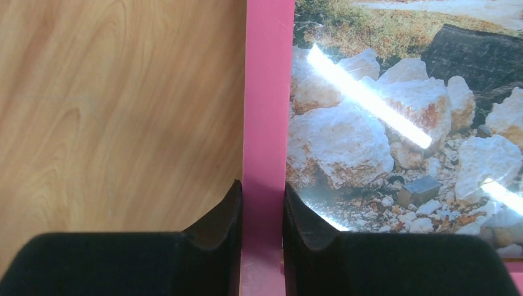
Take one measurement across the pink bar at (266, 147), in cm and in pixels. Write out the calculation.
True span ≈ 1.8 cm
Edges: (243, 147), (285, 148)
Span in pixels = sqrt((285 - 243)^2 + (148 - 147)^2) = 42 px
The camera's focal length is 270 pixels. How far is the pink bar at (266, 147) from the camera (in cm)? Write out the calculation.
Depth = focal length * true span / span in pixels = 270 * 1.8 / 42 = 11.6 cm
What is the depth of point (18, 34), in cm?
13.5
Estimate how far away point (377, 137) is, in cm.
15.2
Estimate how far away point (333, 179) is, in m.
0.15
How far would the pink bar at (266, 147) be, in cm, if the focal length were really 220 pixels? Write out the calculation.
Depth = focal length * true span / span in pixels = 220 * 1.8 / 42 = 9.4 cm
